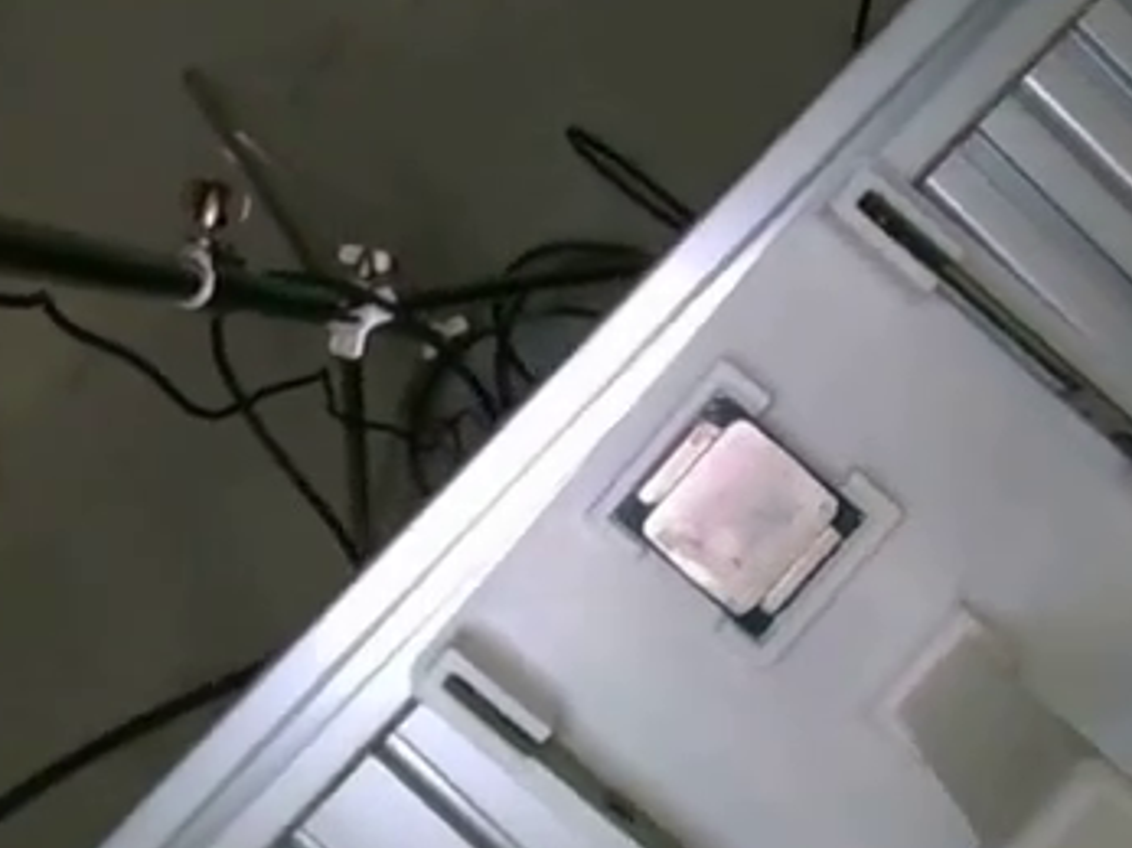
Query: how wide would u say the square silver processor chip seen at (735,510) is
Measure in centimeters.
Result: 5.0
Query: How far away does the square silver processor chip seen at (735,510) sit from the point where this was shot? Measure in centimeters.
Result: 34.5
